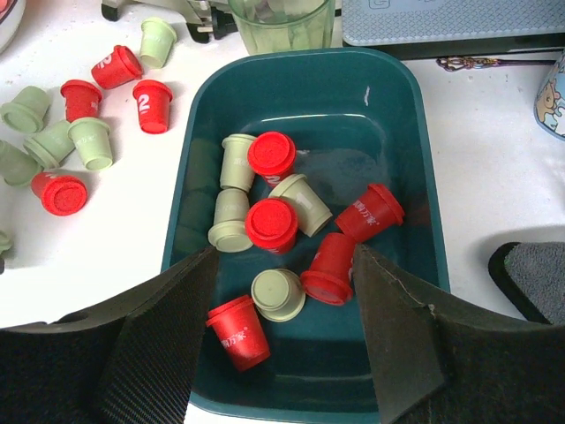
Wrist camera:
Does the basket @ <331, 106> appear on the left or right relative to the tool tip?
right

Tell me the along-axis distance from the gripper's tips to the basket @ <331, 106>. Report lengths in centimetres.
18.3 centimetres

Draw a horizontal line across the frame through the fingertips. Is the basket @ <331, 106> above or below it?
above

